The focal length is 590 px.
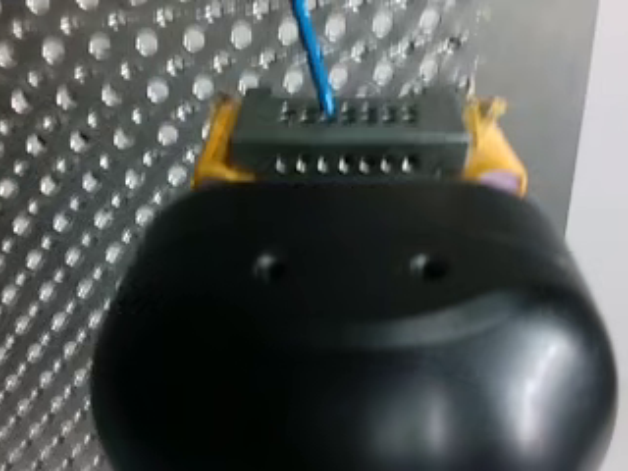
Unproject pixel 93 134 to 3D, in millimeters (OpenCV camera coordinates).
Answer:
(-98, -45, 263)

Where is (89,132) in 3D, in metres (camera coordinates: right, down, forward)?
(-0.099, -0.045, 0.263)

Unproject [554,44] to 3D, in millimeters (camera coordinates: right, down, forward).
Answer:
(104, -83, 255)

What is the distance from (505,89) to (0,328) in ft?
0.885

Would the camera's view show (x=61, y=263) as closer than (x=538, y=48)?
No

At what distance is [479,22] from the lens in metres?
0.250

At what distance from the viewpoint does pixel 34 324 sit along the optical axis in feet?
0.982

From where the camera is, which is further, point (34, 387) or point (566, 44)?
point (34, 387)

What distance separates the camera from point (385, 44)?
25.2 cm

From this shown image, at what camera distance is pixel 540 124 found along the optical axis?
0.268 meters

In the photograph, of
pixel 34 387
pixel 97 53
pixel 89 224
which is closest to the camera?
pixel 97 53

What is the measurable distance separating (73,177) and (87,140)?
0.018m

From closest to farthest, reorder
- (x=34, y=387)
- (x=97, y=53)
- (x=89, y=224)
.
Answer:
(x=97, y=53)
(x=89, y=224)
(x=34, y=387)

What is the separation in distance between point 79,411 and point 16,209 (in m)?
0.117

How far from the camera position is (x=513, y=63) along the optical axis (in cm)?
25.7

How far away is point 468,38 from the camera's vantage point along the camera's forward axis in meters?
0.253

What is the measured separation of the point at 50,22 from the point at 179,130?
0.216 feet

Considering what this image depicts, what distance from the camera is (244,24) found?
0.814 feet

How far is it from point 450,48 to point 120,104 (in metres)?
0.145

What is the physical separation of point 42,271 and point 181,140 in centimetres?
9.7

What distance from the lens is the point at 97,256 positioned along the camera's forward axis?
0.938 ft

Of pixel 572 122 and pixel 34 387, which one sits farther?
pixel 34 387

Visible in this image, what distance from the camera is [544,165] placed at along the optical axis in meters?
0.275
